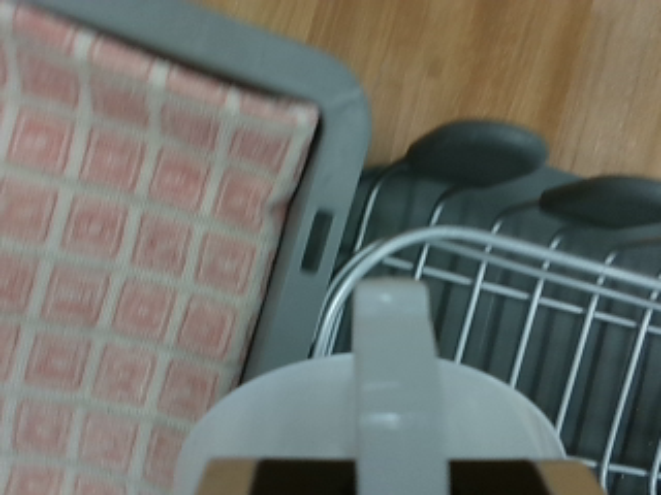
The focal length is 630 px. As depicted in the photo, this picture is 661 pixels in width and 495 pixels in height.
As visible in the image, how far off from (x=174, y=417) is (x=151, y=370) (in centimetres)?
1.8

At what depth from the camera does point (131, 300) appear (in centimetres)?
21.4

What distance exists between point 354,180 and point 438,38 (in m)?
0.160

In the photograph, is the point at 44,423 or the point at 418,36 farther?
the point at 418,36

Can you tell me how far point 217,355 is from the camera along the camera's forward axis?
216 mm

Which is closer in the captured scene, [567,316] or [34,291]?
[34,291]

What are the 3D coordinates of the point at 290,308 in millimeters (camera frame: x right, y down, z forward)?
(-17, 20, 208)

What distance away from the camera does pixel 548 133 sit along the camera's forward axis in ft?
1.151

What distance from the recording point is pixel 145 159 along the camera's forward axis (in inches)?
8.32

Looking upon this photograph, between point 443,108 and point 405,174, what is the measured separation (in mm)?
52

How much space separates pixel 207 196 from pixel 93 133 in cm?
4.1

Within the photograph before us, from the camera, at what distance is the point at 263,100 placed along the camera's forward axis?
0.200 meters

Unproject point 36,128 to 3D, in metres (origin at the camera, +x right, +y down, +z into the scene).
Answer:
(-0.097, -0.037, 0.202)

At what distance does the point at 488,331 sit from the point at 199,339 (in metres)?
0.158

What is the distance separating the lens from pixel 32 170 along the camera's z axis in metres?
0.204

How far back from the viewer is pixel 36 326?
0.209 metres

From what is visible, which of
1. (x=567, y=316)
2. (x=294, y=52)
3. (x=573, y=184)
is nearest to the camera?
(x=294, y=52)

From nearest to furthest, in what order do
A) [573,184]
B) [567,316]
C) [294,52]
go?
[294,52] < [573,184] < [567,316]

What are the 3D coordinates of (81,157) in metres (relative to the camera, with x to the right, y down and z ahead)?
(-0.085, -0.029, 0.207)

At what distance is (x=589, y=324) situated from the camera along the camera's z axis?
0.325 metres

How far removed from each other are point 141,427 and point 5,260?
0.071m

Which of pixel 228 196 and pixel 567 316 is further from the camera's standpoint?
pixel 567 316

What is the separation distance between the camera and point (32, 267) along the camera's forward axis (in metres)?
0.207
